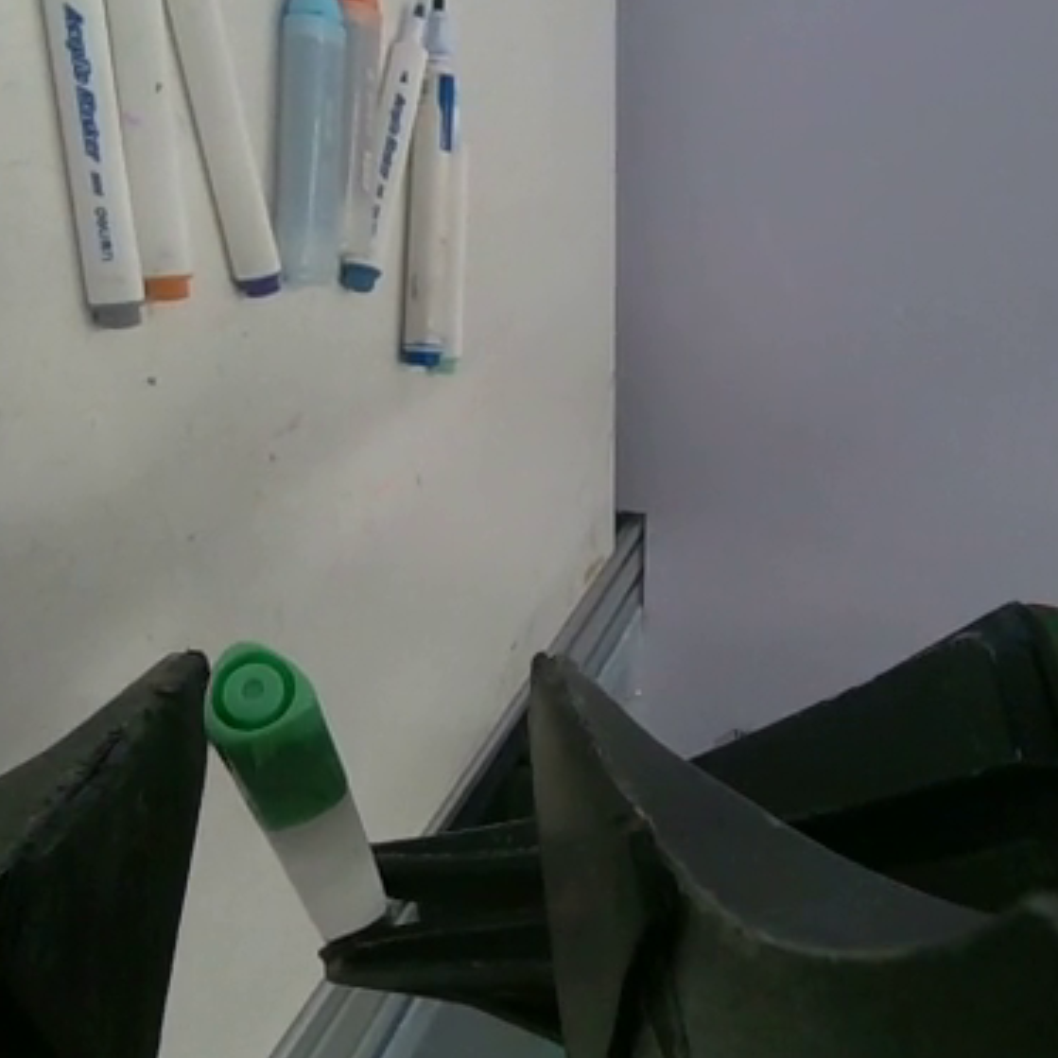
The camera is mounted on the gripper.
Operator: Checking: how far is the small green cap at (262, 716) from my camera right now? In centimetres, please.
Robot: 11.9 cm.
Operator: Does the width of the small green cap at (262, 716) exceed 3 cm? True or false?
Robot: False.
